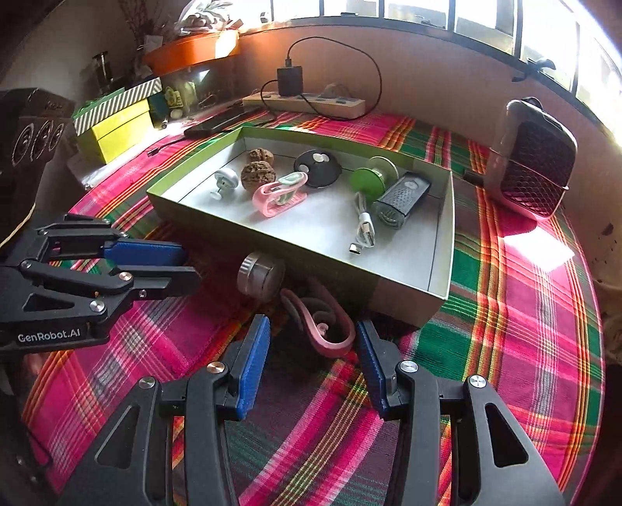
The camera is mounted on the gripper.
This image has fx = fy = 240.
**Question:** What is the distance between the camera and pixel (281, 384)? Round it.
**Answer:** 11 centimetres.

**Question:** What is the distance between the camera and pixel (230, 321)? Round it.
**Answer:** 14 centimetres.

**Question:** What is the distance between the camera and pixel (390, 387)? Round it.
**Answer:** 7 centimetres.

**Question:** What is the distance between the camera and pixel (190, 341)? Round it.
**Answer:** 13 centimetres.

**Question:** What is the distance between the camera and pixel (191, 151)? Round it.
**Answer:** 30 centimetres.

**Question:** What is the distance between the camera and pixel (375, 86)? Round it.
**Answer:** 39 centimetres.

